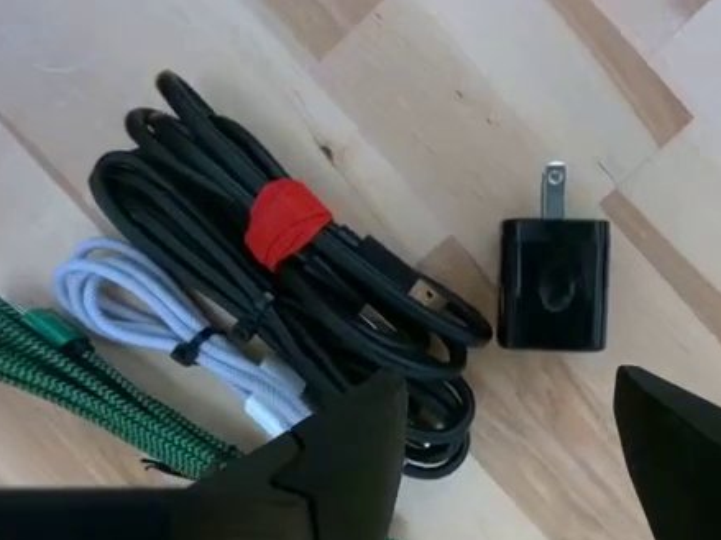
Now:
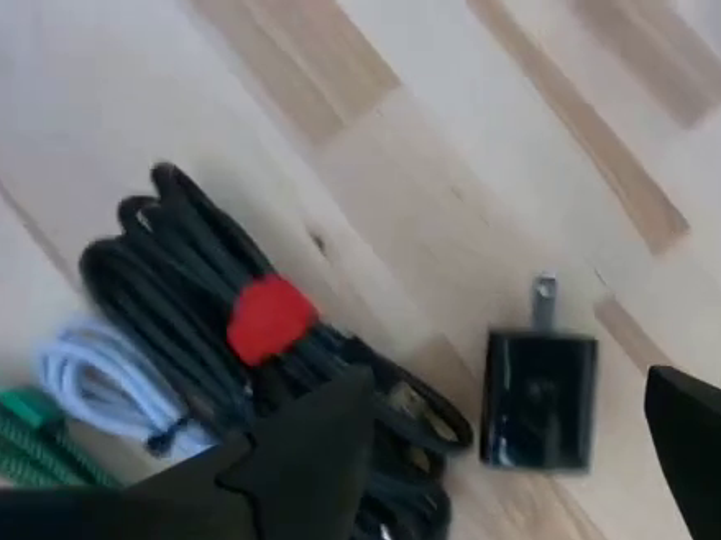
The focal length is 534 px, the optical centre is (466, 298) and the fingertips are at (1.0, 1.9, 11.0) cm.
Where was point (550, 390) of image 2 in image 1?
[563, 277]
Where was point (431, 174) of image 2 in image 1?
[434, 78]
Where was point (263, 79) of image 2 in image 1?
out of view
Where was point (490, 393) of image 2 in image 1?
[505, 278]
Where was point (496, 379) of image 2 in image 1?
[511, 266]
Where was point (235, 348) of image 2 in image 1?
[253, 252]
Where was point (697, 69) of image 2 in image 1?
out of view
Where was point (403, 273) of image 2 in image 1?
[412, 176]
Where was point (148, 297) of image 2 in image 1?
[166, 210]
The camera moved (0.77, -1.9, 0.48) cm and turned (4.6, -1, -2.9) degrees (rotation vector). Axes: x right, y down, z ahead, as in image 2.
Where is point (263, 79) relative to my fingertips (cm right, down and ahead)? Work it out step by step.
Match in image 1: out of view, so can't triangulate
Depth ~ 18.2 cm
Right of the camera = (x - centre x) * depth / focal length = (263 - 466) * 18.2 / 534 = -6.9 cm
Down from the camera = (y - centre y) * depth / focal length = (79 - 298) * 18.2 / 534 = -7.5 cm
Offset = (right, down, depth) - fingertips = (-6.9, -7.5, 18.2) - (1.0, 1.9, 11.0) = (-7.9, -9.4, 7.2) cm
Would the fingertips close on that exact spot? no
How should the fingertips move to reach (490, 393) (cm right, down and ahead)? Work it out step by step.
Match in image 1: (505, 278)
Lens distortion: small
Corrected for the turn = (505, 278) rotated by (-4.6, 1, 2.9) degrees = (514, 323)
Shift in y = 323 - 393 = -70 px
Pixels from centre = 323 - 298 = 25 px
Depth = (focal length * move down - pixels from centre * move ahead) / shift = (534 * (-1.9) - 25 * 0.48) / (-70) = (-1014.6 - 12) / (-70) = -1026.6 / (-70) = 14.7 cm
Right of the camera = (x - centre x) * depth / focal length = (490 - 466) * 14.7 / 534 = 0.7 cm
Down from the camera = (y - centre y) * depth / focal length = (393 - 298) * 14.7 / 534 = 2.6 cm
Offset = (right, down, depth) - fingertips = (0.7, 2.6, 14.7) - (1.0, 1.9, 11.0) = (-0.3, 0.7, 3.7) cm
Would the fingertips close on that exact spot? no
